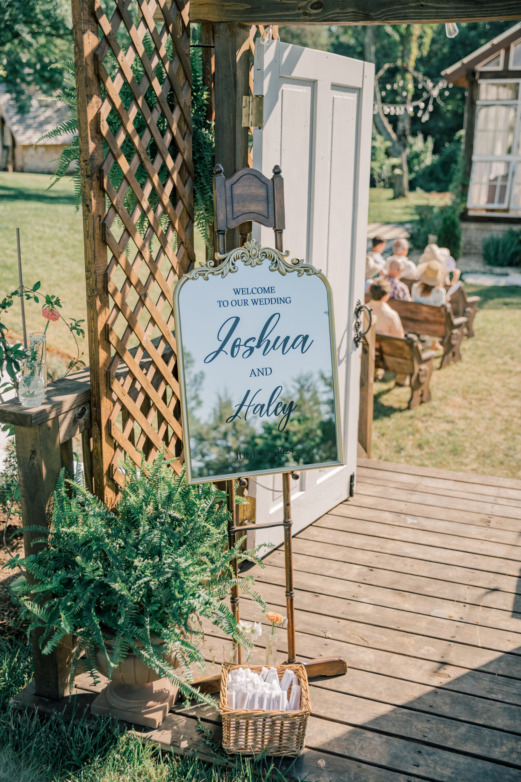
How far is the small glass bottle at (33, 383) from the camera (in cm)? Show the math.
Edges: (34, 360), (29, 407)
Physical size ≈ 14.7 cm
Size in the image = √((34 − 29)² + (407 − 360)²) = 47 px
Focal length ≈ 660 px
Depth = focal length × physical size ÷ size in the image = 660 × 14.7 ÷ 47 = 206.4 cm
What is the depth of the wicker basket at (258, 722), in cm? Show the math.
Edges: (277, 665), (277, 756)
Physical size ≈ 27.5 cm
Size in the image = 756 − 665 = 91 px
Depth = focal length × physical size ÷ size in the image = 660 × 27.5 ÷ 91 = 199.5 cm
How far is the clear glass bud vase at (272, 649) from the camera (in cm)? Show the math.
Edges: (271, 634), (269, 666)
Physical size ≈ 10.8 cm
Size in the image = √((271 − 269)² + (666 − 634)²) = 32 px
Depth = focal length × physical size ÷ size in the image = 660 × 10.8 ÷ 32 = 222.8 cm
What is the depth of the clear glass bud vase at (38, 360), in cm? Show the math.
Edges: (43, 334), (44, 387)
Physical size ≈ 17.2 cm
Size in the image = √((44 − 43)² + (387 − 334)²) = 53 px
Depth = focal length × physical size ÷ size in the image = 660 × 17.2 ÷ 53 = 214.2 cm
